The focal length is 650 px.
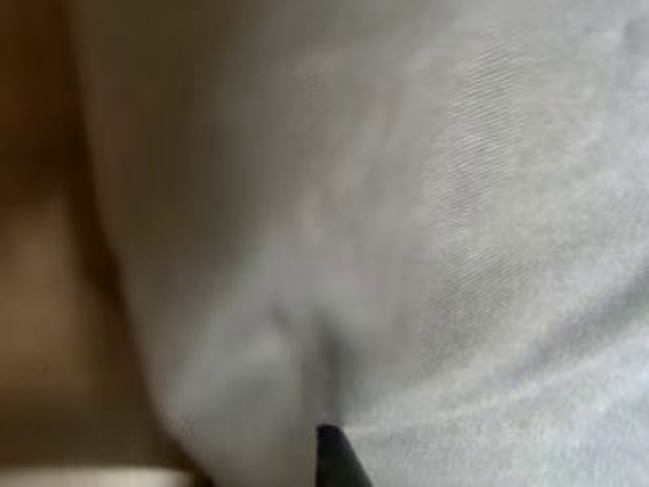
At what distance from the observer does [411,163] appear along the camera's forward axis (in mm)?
92

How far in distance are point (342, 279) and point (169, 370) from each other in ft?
0.09

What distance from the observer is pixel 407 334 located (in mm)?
101

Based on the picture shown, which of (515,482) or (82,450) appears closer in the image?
(82,450)

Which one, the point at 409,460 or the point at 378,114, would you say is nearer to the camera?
the point at 378,114

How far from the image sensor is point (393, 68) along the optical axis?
0.09 m

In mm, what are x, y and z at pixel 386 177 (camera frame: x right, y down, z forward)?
(9, -9, 92)

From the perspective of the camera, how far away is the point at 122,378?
88 millimetres

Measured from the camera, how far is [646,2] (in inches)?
3.73

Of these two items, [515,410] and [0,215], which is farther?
[515,410]

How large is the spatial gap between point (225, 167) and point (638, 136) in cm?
6.6

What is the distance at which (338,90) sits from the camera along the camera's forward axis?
0.09 meters

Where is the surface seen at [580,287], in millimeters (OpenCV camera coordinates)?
(43, 7, 110)

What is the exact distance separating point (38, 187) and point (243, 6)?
33mm

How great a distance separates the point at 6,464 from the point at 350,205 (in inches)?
2.34

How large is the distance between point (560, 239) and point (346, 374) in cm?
4.1

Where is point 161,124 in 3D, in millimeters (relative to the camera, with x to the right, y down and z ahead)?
(-20, -15, 78)

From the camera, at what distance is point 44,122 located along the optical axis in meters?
0.07

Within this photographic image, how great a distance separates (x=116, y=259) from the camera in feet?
0.27

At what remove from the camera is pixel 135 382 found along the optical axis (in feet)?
0.29

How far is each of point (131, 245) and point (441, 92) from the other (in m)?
0.05
